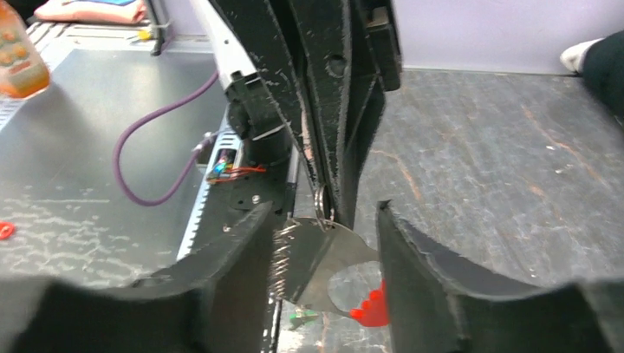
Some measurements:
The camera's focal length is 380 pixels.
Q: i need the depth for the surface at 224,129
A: 23.1 in
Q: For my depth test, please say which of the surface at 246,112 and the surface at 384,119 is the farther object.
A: the surface at 384,119
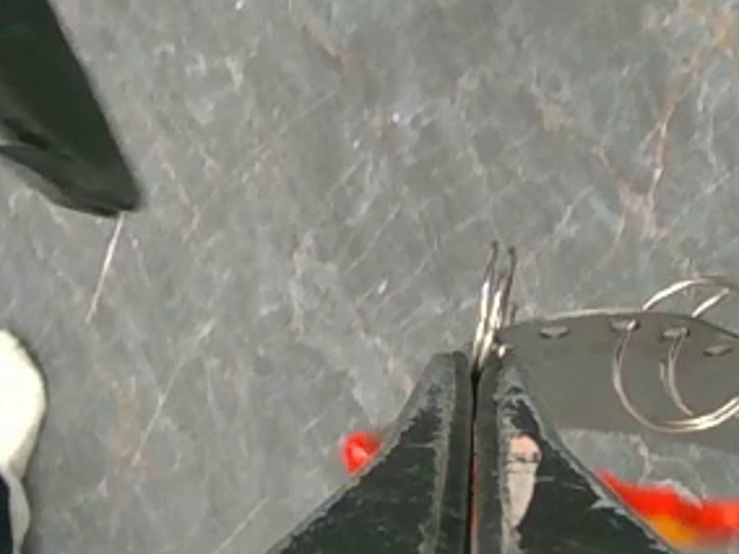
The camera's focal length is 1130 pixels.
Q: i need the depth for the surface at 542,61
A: 18.8 in
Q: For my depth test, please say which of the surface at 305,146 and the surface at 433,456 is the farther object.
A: the surface at 305,146
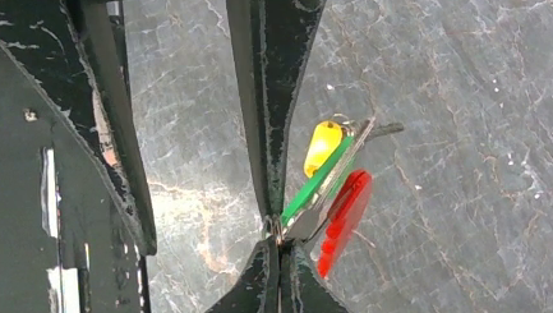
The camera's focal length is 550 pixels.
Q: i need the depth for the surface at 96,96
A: 5.1 in
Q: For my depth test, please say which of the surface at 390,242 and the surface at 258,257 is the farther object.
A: the surface at 390,242
